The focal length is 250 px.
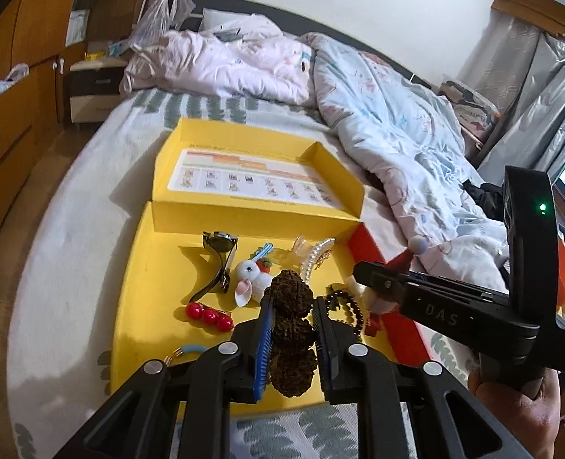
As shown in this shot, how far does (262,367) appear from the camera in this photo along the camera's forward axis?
74mm

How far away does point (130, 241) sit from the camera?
27.9cm

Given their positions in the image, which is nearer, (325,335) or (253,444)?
(325,335)

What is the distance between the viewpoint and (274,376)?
10.7 centimetres

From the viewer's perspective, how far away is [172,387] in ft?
0.203

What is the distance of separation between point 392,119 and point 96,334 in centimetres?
134.6

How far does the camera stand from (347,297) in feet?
1.037

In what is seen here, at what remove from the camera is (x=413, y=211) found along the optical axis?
1.624ft

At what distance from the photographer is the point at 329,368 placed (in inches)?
2.73

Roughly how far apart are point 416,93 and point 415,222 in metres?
1.407

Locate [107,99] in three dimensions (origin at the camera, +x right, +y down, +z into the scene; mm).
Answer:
(-965, -728, 956)

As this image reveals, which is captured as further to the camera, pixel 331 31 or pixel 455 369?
pixel 331 31

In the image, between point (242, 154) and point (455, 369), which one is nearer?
point (455, 369)

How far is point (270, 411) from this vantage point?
0.196 m

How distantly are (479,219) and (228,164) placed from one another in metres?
0.620

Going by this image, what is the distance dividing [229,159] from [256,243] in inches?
7.47

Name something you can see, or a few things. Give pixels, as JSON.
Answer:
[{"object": "brown bead bracelet", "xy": [290, 300]}]

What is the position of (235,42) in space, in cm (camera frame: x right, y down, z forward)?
(-19.9, -77.8, 79.4)
